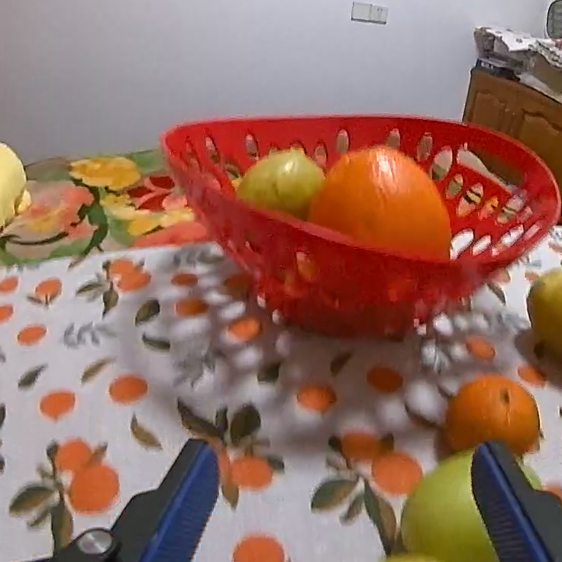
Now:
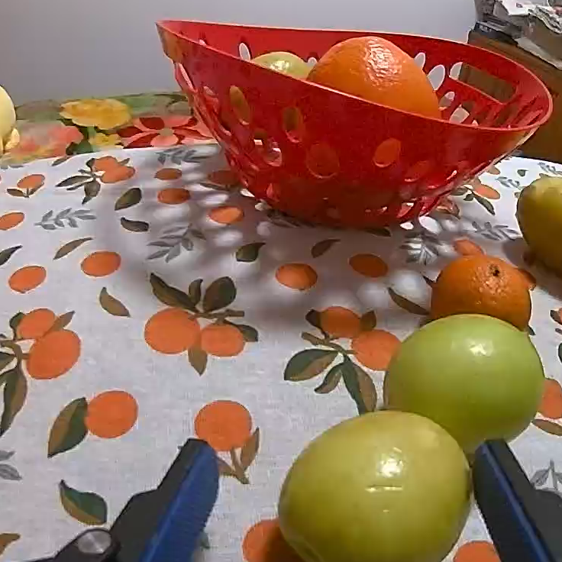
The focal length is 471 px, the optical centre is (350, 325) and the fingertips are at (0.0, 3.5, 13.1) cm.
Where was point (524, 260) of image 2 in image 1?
[535, 352]
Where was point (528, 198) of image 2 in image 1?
[538, 296]
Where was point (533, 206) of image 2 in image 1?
[543, 305]
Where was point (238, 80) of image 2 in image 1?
[252, 225]
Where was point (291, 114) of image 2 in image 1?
[305, 260]
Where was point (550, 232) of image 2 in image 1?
[560, 330]
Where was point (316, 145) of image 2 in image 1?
[331, 282]
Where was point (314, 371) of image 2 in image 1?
[339, 500]
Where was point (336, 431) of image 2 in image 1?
out of view
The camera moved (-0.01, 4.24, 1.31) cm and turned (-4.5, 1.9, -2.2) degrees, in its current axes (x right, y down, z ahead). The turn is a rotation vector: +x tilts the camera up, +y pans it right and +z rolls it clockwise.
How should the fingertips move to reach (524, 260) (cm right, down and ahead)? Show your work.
Match in image 1: (535, 352)
Lens distortion: too large to triangulate
Depth by eye ≈ 29.0 cm
Right of the camera ≈ 11.4 cm
Down from the camera ≈ -4.3 cm
From the fingertips = (right, down, depth) - fingertips = (11.4, -4.3, 29.0) - (0.0, 3.5, 13.1) = (11.4, -7.8, 15.9) cm
Is that point where the fingertips would close? no
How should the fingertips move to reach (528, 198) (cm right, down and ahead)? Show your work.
Match in image 1: (538, 296)
Lens distortion: too large to triangulate
Depth by eye ≈ 27.2 cm
Right of the camera ≈ 11.1 cm
Down from the camera ≈ -8.0 cm
From the fingertips = (right, down, depth) - fingertips = (11.1, -8.0, 27.2) - (0.0, 3.5, 13.1) = (11.1, -11.5, 14.1) cm
Is that point where the fingertips would close? no
